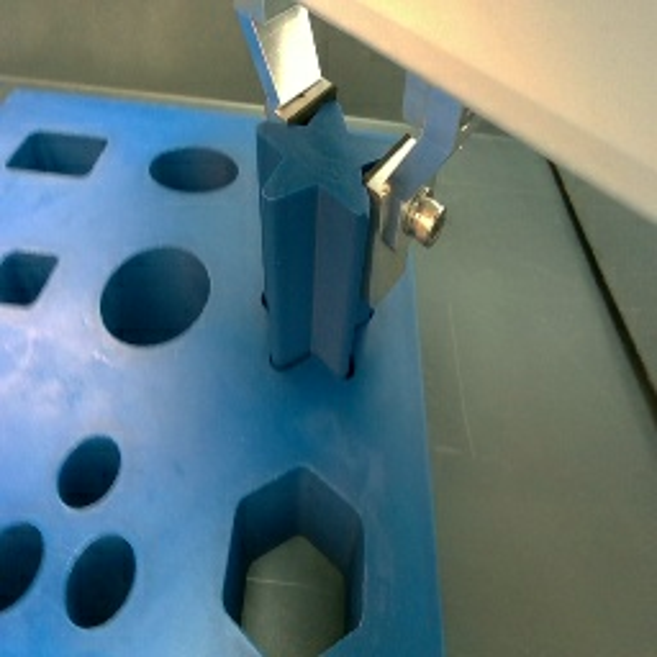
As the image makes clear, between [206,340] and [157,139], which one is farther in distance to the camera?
[157,139]

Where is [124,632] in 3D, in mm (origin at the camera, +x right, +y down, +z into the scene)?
(-52, 61, 106)

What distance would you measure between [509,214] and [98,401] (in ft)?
0.934

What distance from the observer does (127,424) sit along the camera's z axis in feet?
0.443

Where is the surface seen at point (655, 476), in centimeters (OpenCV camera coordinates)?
(16.9, 5.6, 20.1)

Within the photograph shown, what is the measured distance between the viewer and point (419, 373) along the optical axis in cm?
15.6

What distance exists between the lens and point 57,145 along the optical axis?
220mm

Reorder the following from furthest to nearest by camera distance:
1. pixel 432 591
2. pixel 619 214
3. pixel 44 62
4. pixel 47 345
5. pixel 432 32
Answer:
pixel 44 62 → pixel 619 214 → pixel 47 345 → pixel 432 591 → pixel 432 32

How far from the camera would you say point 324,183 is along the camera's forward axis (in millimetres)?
111

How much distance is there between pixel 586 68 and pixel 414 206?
0.052m

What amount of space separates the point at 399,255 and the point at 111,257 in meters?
0.124

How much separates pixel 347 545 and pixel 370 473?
2.4 cm

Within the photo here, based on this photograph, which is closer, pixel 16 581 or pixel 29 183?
pixel 16 581

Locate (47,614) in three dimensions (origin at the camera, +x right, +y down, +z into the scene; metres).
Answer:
(-0.073, 0.058, 0.106)

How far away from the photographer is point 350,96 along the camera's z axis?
33.9 centimetres

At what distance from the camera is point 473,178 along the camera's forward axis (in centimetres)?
31.8

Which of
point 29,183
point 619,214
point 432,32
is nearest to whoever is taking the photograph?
point 432,32

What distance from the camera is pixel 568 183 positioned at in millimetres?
308

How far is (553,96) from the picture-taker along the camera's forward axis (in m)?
0.065

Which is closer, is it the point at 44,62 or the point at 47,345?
the point at 47,345

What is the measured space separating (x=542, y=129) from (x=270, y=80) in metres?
0.084

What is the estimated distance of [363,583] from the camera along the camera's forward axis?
0.118 meters

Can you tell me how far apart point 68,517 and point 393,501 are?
0.100 meters
